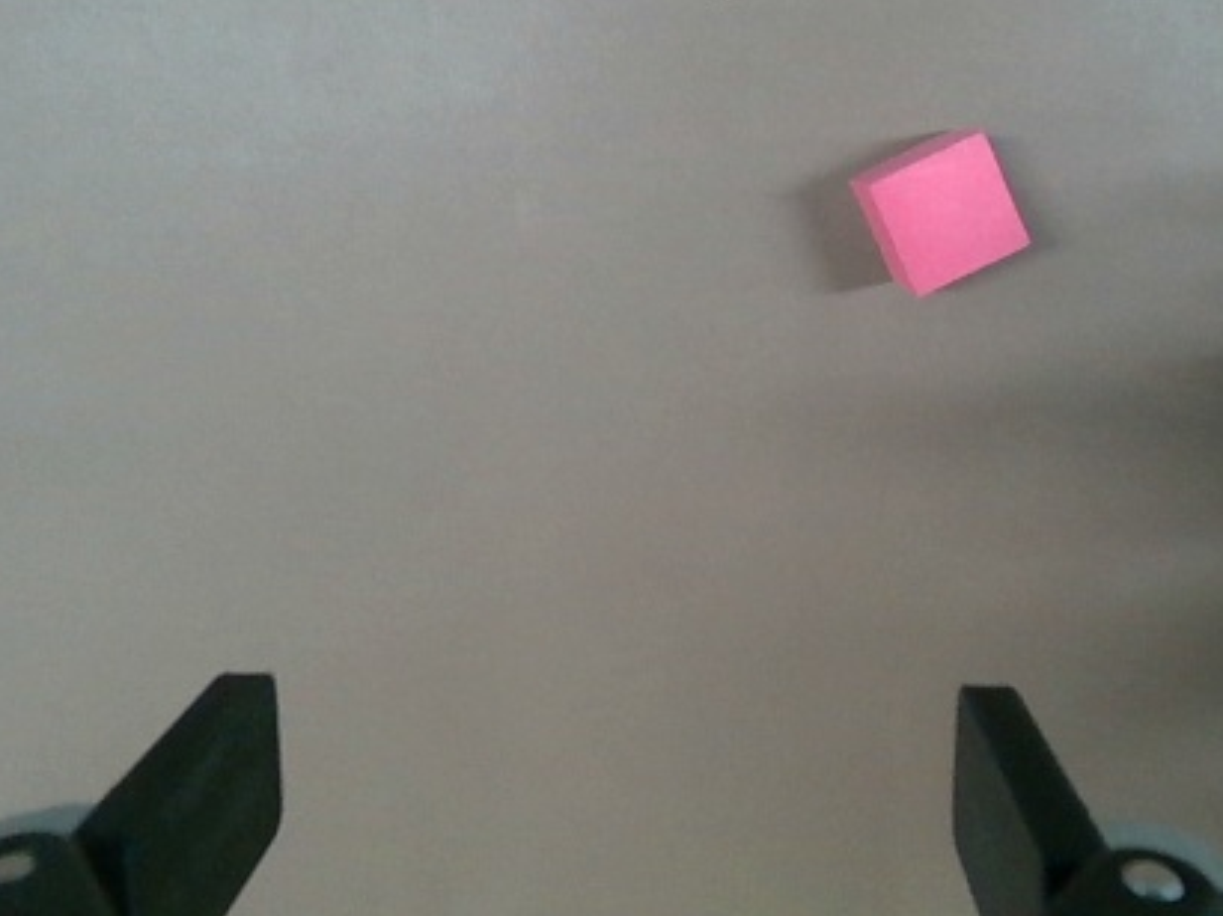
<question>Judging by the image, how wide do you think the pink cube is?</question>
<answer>around 6 cm</answer>
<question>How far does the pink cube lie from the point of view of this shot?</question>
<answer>around 54 cm</answer>
